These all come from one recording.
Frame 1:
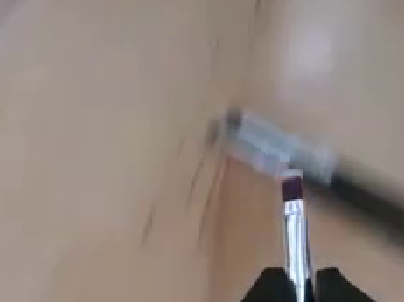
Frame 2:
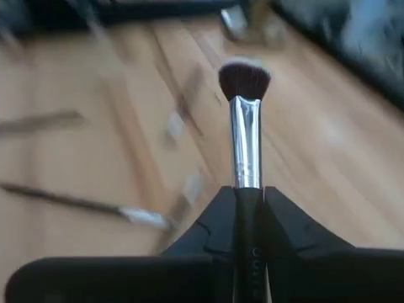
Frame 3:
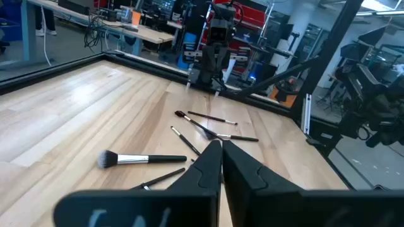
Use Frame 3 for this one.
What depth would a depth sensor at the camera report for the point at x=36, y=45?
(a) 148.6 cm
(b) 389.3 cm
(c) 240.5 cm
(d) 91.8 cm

c

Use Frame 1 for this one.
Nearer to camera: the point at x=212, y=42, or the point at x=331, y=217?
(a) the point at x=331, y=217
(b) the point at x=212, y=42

a

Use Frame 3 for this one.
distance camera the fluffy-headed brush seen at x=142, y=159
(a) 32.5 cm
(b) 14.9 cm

a

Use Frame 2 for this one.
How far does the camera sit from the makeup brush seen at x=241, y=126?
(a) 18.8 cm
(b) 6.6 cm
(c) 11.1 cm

c

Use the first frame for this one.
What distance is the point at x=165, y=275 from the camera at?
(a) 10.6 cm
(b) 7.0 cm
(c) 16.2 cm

c

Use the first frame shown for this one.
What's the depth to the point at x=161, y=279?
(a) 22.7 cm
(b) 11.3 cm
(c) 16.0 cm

c

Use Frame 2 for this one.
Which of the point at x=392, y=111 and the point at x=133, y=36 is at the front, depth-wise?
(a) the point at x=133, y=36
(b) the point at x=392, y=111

b

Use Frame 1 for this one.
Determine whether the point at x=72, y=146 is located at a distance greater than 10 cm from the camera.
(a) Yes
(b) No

a

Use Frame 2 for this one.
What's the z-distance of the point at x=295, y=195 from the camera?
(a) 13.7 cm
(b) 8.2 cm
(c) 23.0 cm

c

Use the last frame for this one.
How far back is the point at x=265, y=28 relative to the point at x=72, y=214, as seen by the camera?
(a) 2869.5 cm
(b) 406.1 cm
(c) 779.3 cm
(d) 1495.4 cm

b

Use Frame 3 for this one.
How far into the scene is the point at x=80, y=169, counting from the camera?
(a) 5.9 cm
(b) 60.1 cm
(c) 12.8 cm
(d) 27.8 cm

d

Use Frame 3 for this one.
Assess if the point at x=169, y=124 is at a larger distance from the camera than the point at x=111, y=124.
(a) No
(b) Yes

b

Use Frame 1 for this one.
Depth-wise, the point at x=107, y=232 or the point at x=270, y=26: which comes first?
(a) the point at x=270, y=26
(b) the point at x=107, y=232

b

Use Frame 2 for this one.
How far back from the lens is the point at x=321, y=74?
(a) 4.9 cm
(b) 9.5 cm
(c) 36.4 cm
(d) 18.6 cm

c

